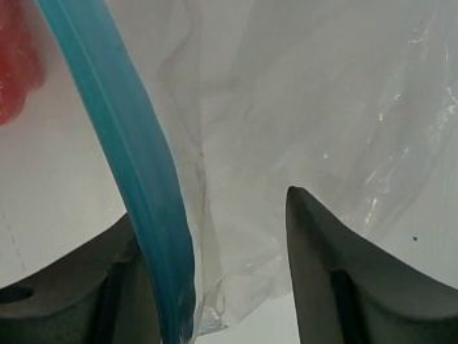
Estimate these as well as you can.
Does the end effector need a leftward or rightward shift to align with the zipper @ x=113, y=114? It's left for the zipper @ x=113, y=114.
